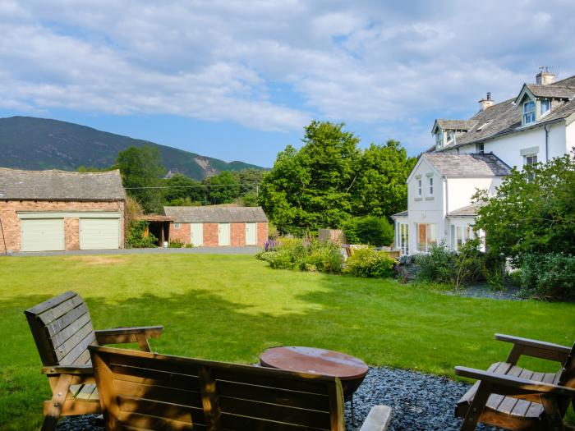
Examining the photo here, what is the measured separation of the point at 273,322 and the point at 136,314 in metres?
3.38

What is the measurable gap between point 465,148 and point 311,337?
25.1 m

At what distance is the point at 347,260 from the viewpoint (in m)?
19.4

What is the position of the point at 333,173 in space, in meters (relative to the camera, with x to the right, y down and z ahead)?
(4.69, -4.31, 47.81)

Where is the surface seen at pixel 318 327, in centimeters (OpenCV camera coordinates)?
(62, 226, 938)

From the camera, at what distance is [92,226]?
36500mm

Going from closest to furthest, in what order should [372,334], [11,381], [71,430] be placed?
[71,430] → [11,381] → [372,334]

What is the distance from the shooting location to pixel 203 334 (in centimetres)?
867

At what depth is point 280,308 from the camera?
465 inches

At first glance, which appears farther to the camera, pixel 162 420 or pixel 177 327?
pixel 177 327

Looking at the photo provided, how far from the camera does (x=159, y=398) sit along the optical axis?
293 centimetres

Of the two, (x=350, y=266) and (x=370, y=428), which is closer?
(x=370, y=428)

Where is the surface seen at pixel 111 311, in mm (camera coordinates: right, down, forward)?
(-4322, 2357, 11391)

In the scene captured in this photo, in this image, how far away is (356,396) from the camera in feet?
17.7

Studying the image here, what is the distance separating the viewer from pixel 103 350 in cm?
287

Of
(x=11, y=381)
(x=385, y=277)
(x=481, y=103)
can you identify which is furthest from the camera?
(x=481, y=103)

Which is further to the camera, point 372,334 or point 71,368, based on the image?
point 372,334

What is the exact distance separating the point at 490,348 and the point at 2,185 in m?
37.4

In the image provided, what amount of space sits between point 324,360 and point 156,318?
254 inches

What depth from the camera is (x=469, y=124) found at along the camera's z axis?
105 ft

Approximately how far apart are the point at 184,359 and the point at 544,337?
26.9ft

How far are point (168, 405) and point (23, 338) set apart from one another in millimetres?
6767

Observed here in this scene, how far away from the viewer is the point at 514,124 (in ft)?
84.5
